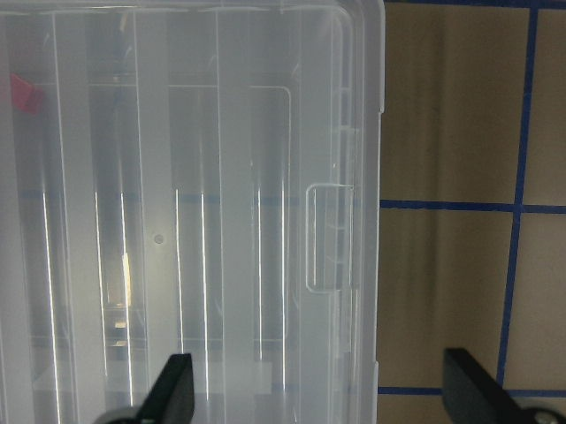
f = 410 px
From the surface at 527,64 to the surface at 381,353 it is 39.1 centimeters.
The surface at 409,338 is at a depth of 51.9 centimeters.
Along the camera's viewing axis, the surface at 508,389 is 52.8 centimeters out.
As the crow flies, the surface at 508,389 to the surface at 523,45 is 42.8 centimeters.
